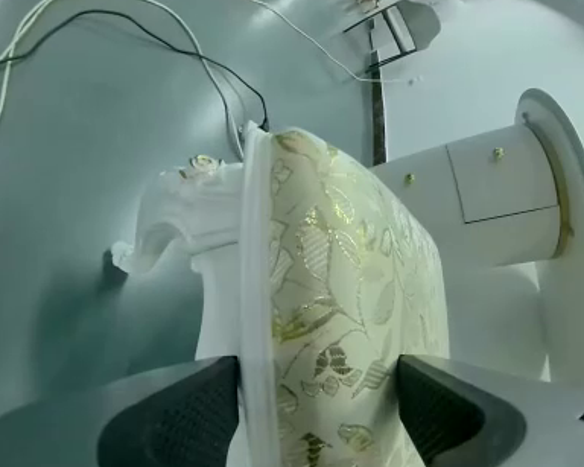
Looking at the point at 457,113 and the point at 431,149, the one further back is the point at 457,113.
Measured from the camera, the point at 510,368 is 51.4 centimeters away.
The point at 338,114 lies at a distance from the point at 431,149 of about 76.2 centimeters.
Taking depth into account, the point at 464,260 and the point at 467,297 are 36.2 centimeters apart.
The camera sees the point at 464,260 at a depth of 51.4 centimeters.
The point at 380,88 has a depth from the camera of 184.4 centimeters.
